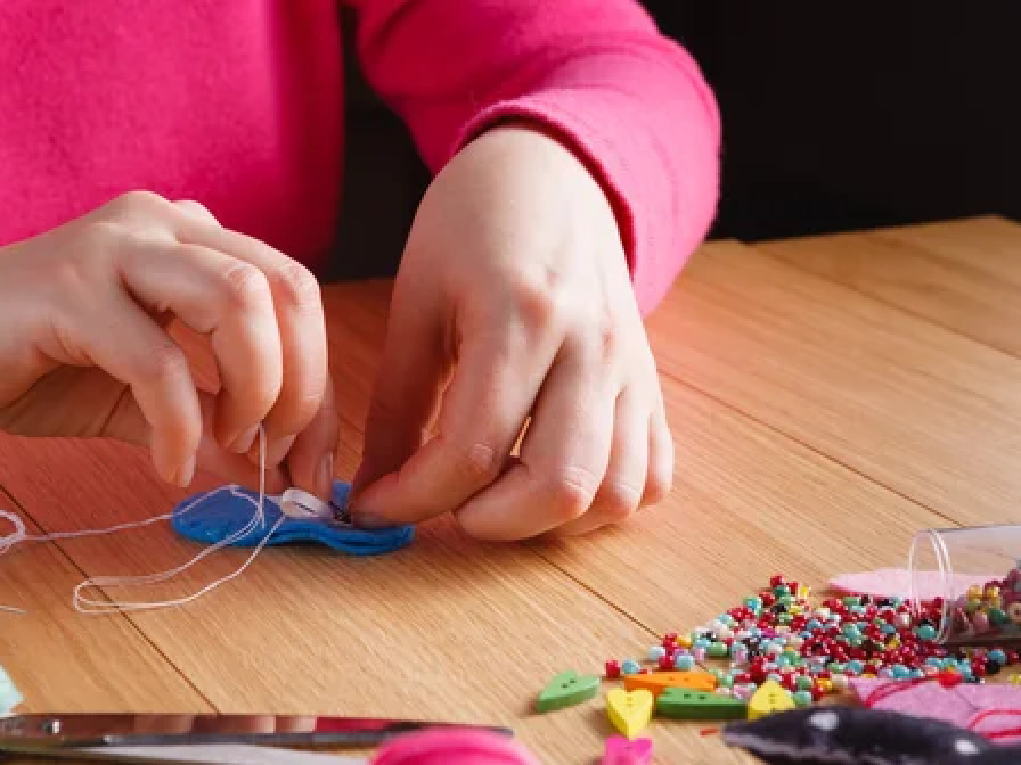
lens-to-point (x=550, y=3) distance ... 1.06 m
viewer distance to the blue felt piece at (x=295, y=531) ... 0.79 m
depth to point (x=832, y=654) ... 0.73 m
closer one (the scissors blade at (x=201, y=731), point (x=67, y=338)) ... The scissors blade at (x=201, y=731)
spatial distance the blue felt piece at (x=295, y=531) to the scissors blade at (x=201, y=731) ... 0.14 m
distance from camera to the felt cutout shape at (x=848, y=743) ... 0.63 m
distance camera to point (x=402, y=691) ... 0.70 m
